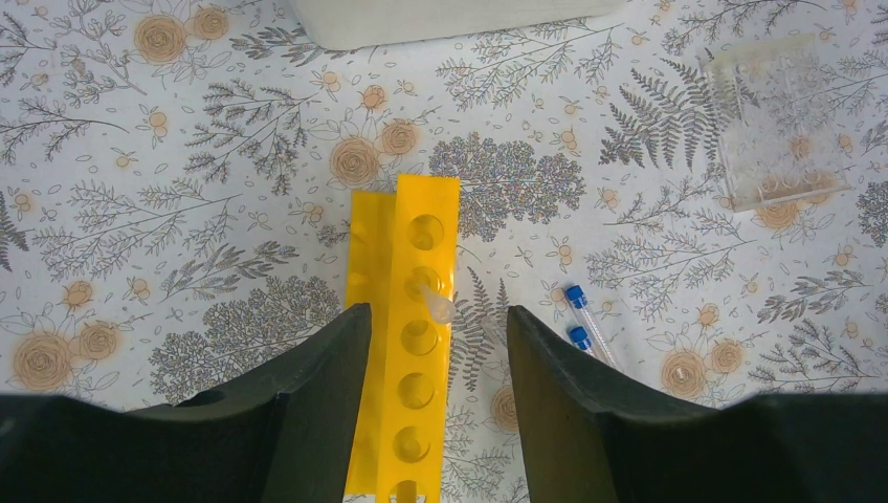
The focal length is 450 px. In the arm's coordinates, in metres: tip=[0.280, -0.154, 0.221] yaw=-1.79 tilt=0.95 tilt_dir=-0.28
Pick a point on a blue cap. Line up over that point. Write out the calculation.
Blue cap: pixel (575, 293)
Spot straight below the gripper: (423, 302)
Error right in the image ~ 0.125 m
Error up in the image ~ 0.005 m
Image right, in the arm's axes = (cos(yaw), sin(yaw)) = (cos(-1.79), sin(-1.79)) = (-0.217, -0.976)
Image up, in the arm's axes = (-sin(yaw), cos(yaw)) = (0.976, -0.217)
Move = error right * image right + error up * image up = 0.125 * (-0.217, -0.976) + 0.005 * (0.976, -0.217) = (-0.022, -0.123) m
New position = tip + move = (0.280, -0.154) + (-0.022, -0.123) = (0.258, -0.277) m
Length of the move = sqrt((-0.022)**2 + (-0.123)**2) = 0.125 m
Lined up to begin with (within 0.02 m)? 0.125 >= 0.02, so no
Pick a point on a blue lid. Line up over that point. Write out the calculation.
Blue lid: pixel (581, 335)
Spot straight below the gripper: (423, 302)
Error right in the image ~ 0.130 m
Error up in the image ~ -0.028 m
Image right, in the arm's axes = (cos(yaw), sin(yaw)) = (cos(-1.79), sin(-1.79)) = (-0.217, -0.976)
Image up, in the arm's axes = (-sin(yaw), cos(yaw)) = (0.976, -0.217)
Move = error right * image right + error up * image up = 0.130 * (-0.217, -0.976) + (-0.028) * (0.976, -0.217) = (-0.056, -0.121) m
New position = tip + move = (0.280, -0.154) + (-0.056, -0.121) = (0.224, -0.275) m
Length of the move = sqrt((-0.056)**2 + (-0.121)**2) = 0.133 m
Lined up to begin with (within 0.02 m)? 0.133 >= 0.02, so no
